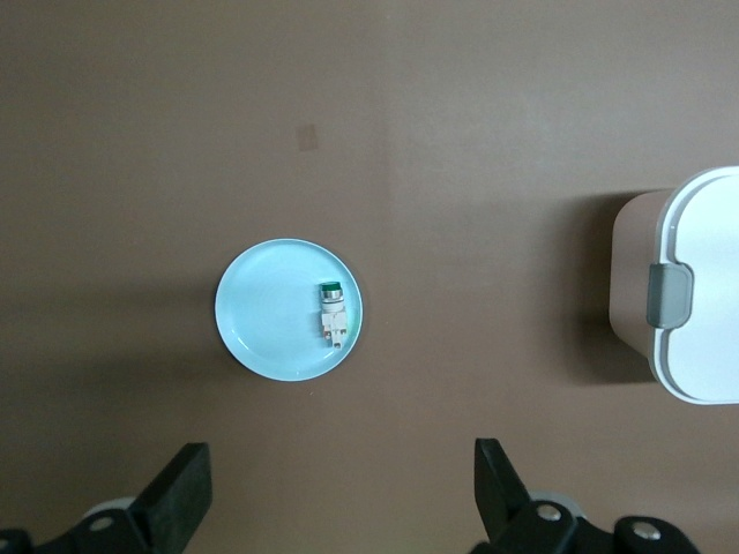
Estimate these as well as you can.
Input: Where do I need to move, side to side and up and down, to be pointing at the grey latch in millimeters?
Output: Approximately 297 mm to the right and 41 mm up.
Input: Give the end-effector-frame move to the blue plate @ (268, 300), all three parts. In millimeters, please.
Output: Looks like 124 mm to the left, 3 mm up and 408 mm forward.
Input: Tool tip moves 200 mm along its heading. Still short of the grey latch afterwards? Yes or no?
Output: yes
